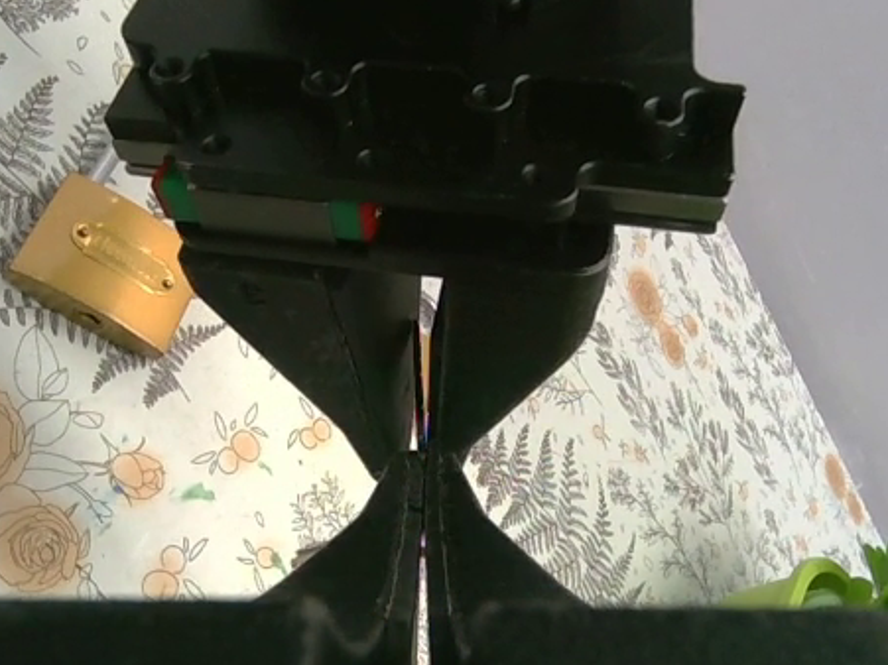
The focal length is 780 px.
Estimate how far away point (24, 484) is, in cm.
24.2
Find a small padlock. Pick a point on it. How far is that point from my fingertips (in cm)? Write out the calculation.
Where the fingertips would meet: pixel (424, 468), depth ≈ 14.9 cm
Small padlock: pixel (97, 260), depth ≈ 26.0 cm
Ahead = object depth − fingertip depth = 26.0 − 14.9 = 11.1 cm
Right of the fingertips ≈ -11.2 cm
Down from the fingertips ≈ -5.6 cm
Distance = √(ahead² + right² + down²) = √(11.1² + (-11.2)² + (-5.6)²) = 16.7 cm
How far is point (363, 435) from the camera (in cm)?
15.2
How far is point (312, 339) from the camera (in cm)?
12.6
